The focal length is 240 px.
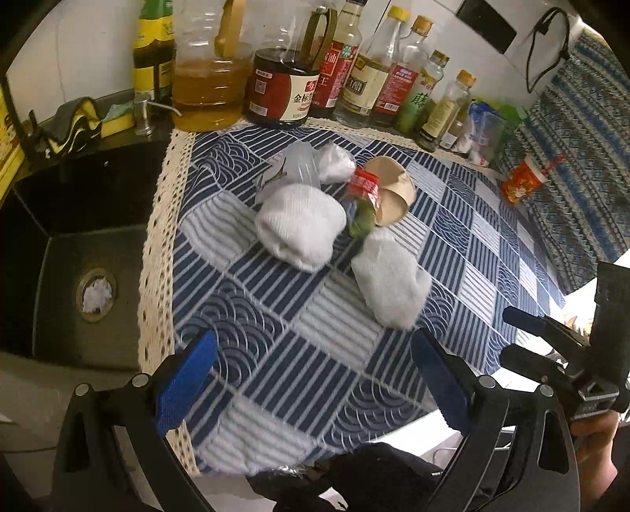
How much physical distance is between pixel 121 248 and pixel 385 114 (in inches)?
22.65

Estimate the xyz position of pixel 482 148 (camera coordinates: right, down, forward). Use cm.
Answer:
(42.8, -29.4, 46.6)

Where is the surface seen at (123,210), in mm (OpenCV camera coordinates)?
(-358, -98, 340)

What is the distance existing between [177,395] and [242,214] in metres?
0.200

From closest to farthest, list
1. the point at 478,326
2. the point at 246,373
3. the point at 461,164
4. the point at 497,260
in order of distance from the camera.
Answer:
1. the point at 246,373
2. the point at 478,326
3. the point at 497,260
4. the point at 461,164

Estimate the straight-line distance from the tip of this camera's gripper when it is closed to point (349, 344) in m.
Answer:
0.093

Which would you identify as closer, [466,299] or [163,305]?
[163,305]

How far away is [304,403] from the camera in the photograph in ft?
0.571

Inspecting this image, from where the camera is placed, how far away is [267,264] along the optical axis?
224 millimetres

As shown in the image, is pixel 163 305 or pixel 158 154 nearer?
pixel 163 305

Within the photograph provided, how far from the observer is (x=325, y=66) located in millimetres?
287

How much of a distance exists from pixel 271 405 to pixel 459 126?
24.51 inches

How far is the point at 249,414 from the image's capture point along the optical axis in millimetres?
156

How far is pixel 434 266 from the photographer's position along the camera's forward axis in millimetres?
284

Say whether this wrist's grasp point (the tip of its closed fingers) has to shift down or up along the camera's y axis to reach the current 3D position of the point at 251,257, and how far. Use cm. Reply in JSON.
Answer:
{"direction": "up", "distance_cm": 4.0}

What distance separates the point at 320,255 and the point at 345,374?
0.351 feet

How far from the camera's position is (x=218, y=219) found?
23.0 centimetres

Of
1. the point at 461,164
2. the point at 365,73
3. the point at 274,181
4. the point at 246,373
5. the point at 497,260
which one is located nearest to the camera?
the point at 246,373

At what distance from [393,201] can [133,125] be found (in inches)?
15.93

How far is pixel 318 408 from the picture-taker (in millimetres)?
174

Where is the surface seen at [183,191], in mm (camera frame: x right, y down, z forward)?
(-145, -78, 230)

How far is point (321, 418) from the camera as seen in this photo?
6.72 inches

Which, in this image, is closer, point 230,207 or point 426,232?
point 230,207

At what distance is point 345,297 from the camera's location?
0.231 m

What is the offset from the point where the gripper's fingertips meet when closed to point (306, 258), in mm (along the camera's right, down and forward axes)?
(-8, -39, 71)

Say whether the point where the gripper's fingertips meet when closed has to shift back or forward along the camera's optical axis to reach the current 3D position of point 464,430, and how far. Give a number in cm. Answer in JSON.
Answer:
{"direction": "back", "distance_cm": 7.5}

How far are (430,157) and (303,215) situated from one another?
386 mm
